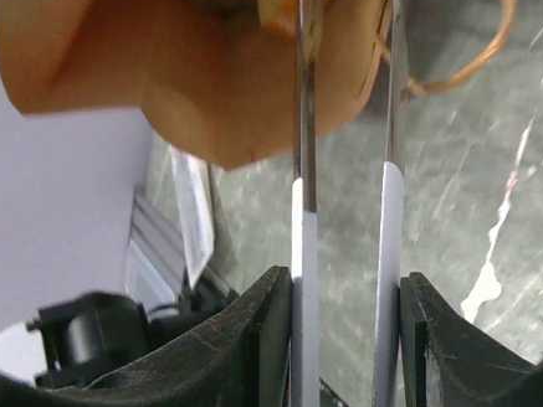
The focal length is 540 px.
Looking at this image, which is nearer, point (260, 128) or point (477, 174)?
point (477, 174)

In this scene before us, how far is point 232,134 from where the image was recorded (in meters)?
0.342

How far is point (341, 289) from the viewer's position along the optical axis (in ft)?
1.214

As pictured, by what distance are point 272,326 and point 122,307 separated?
34.8cm

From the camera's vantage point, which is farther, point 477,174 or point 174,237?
point 174,237

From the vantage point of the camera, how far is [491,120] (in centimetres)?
26.4

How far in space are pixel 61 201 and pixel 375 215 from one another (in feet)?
1.550

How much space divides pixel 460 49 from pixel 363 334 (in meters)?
0.189

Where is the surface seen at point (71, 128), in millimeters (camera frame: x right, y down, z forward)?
(-224, -85, 670)

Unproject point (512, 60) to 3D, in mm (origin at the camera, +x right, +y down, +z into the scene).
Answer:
(119, -72, 253)

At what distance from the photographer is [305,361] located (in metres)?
0.135

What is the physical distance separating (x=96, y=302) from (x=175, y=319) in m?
0.077

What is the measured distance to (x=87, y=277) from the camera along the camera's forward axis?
2.443 feet

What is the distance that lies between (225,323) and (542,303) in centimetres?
19.0

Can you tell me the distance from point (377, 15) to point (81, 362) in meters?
0.309

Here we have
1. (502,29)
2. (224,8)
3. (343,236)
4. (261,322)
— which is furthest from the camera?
(224,8)

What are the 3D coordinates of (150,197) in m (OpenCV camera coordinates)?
(-0.142, -0.006, 0.692)

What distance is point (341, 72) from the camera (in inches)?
12.24

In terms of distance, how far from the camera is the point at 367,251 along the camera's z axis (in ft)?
1.139

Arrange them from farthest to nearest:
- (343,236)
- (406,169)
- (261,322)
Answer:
(343,236)
(406,169)
(261,322)

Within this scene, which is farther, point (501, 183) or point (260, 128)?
point (260, 128)

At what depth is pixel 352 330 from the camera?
36.0 cm

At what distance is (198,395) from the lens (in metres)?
0.071
